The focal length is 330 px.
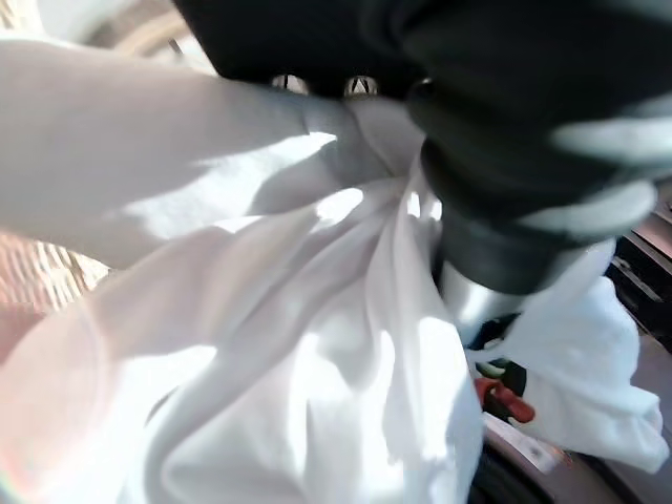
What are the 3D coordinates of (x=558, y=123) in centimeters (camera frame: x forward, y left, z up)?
(5.4, -3.5, 2.4)

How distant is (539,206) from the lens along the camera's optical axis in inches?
2.74

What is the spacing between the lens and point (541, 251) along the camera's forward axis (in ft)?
0.258

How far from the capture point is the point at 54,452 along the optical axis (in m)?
0.099

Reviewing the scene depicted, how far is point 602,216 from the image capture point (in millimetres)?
69

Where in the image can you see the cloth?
(315, 347)

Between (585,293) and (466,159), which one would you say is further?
(585,293)

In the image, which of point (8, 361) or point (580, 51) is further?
point (8, 361)

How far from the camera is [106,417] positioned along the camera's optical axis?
10.0cm

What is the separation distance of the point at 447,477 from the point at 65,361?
125mm

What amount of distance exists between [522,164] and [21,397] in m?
0.159

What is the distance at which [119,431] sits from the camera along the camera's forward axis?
3.87 inches

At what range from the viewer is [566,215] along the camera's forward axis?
0.228 feet

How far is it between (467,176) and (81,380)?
129mm

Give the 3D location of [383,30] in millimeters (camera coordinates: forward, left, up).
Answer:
(63, -8, 46)

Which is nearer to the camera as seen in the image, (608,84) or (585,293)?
(608,84)

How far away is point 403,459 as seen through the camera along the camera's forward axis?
8.3 centimetres

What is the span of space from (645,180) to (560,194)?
0.015 meters
